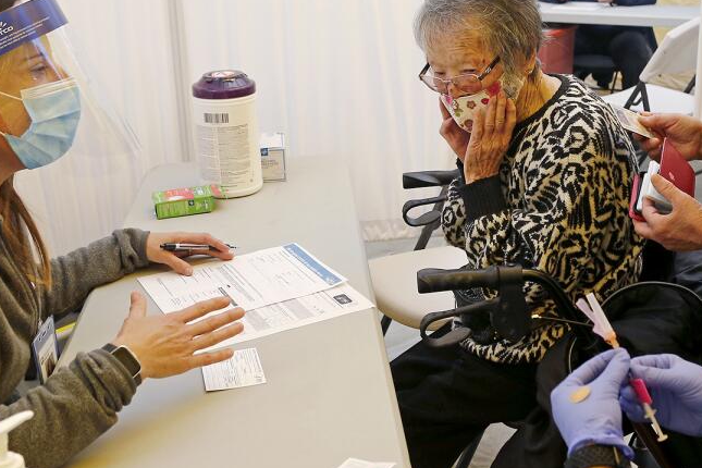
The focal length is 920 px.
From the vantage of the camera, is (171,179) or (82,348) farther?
(171,179)

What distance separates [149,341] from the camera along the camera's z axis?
58.2 inches

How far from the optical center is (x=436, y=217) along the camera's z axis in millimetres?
2660

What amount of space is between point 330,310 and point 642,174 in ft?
2.70

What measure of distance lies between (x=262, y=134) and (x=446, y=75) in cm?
93

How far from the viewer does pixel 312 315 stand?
177 centimetres

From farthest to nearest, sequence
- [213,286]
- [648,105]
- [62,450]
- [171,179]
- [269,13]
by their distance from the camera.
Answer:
[648,105], [269,13], [171,179], [213,286], [62,450]

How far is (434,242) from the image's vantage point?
160 inches

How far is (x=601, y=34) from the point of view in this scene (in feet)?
18.9

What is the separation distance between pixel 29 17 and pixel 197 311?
1.74ft

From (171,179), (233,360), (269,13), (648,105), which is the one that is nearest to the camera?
(233,360)

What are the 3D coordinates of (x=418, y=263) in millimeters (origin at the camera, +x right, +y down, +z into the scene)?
(196, 85, 2650)

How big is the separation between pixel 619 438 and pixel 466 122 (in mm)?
1008

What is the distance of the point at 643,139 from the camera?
2165 mm

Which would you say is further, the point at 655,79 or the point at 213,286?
the point at 655,79

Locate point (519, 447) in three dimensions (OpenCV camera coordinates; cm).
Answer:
(32, 40, 172)

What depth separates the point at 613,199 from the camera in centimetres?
186

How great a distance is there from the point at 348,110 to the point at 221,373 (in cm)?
194

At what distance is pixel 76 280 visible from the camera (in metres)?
1.95

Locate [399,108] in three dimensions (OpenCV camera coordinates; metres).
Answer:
(0.18, -0.47, 3.40)

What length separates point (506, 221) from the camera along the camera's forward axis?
6.28ft

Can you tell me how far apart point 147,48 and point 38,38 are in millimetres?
1730

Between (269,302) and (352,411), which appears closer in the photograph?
(352,411)
